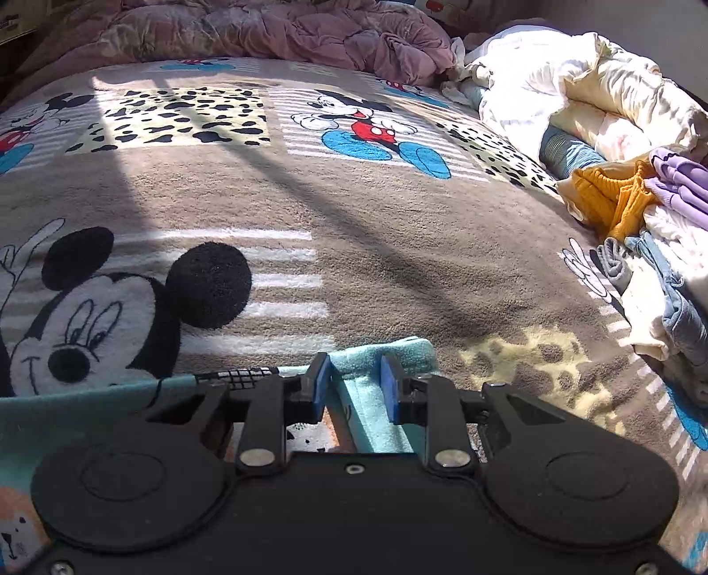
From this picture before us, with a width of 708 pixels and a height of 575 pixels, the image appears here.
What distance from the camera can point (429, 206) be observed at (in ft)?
1.063

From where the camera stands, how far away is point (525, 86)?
679mm

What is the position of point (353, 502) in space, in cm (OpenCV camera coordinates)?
(0.0, 4.0, 5.1)

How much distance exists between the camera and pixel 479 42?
1.017m

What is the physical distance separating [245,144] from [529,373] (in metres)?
0.353

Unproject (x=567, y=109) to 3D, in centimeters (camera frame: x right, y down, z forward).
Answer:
(49.6, -41.2, 57.4)

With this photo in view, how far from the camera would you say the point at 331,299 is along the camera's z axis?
202 millimetres

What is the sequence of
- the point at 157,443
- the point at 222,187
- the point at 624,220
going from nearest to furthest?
the point at 157,443 → the point at 222,187 → the point at 624,220

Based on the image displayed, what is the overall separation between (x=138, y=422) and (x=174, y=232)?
6.94 inches

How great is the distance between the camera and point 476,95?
899 millimetres

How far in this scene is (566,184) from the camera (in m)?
0.463

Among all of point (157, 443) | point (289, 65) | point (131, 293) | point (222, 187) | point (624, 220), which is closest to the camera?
point (157, 443)

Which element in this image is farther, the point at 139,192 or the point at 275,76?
the point at 275,76

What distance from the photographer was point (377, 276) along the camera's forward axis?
0.748ft

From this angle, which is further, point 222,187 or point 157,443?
point 222,187

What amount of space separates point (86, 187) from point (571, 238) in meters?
0.589

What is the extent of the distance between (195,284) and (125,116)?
0.380 m

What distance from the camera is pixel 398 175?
14.24 inches

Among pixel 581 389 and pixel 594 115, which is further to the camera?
pixel 594 115

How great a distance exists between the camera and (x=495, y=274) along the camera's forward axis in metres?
0.272

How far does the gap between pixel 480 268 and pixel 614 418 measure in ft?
0.594

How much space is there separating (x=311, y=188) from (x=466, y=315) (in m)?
0.174

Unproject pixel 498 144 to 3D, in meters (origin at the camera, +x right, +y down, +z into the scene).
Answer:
(0.331, -0.328, 0.669)
